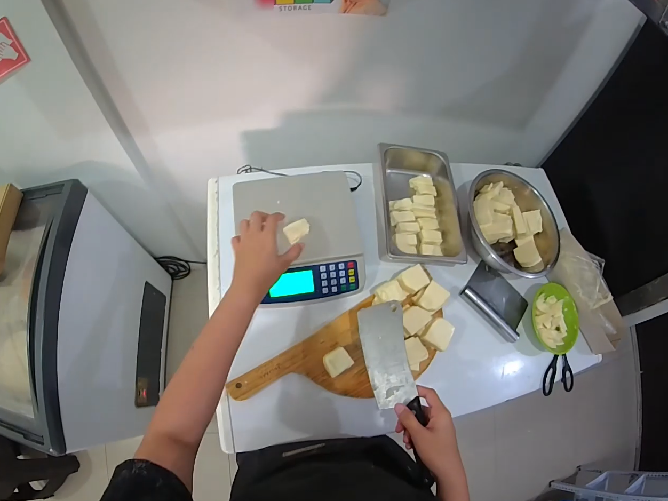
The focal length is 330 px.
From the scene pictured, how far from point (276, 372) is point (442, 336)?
28.5cm

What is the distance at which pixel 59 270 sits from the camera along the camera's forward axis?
0.54 meters

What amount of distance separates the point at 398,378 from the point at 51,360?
702mm

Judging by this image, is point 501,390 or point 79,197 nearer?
point 501,390

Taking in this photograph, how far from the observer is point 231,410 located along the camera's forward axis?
477 millimetres

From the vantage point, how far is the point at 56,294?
0.52m

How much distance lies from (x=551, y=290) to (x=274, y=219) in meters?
0.60

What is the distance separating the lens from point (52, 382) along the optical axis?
0.47m

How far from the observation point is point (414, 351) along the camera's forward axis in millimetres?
515

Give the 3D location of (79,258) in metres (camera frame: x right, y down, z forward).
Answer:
(-0.616, 0.003, 0.624)

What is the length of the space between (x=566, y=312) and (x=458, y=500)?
516 mm

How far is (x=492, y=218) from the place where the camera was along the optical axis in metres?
0.62

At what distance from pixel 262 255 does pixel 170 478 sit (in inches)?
11.95

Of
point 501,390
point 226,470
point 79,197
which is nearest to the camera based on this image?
point 226,470

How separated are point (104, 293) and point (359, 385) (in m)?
0.71

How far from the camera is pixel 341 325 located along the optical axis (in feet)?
1.83

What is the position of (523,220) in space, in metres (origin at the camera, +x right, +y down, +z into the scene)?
(0.425, -0.076, 0.640)

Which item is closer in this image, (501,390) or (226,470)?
(226,470)

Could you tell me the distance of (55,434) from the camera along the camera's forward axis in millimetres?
434

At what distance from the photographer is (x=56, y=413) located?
1.498 feet

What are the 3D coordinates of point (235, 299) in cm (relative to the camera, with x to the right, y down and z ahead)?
(-12.1, 5.9, 38.9)

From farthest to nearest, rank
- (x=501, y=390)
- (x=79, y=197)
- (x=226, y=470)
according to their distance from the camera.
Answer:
(x=79, y=197) > (x=501, y=390) > (x=226, y=470)

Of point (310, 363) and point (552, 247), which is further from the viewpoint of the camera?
point (552, 247)
